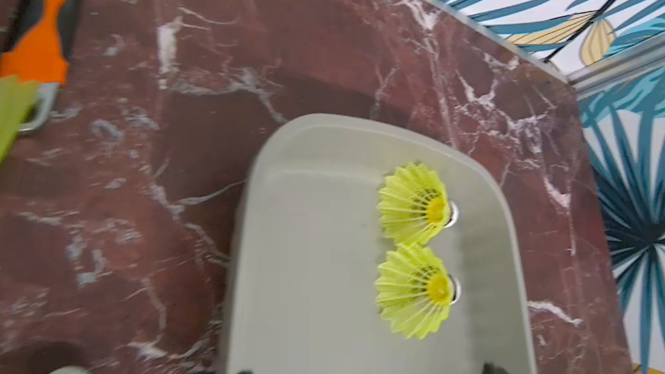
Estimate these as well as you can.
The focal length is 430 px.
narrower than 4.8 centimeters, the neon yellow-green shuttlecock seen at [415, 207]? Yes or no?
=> no
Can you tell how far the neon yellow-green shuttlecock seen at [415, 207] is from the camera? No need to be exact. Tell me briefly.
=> The camera is separated from the neon yellow-green shuttlecock seen at [415, 207] by 37 centimeters.
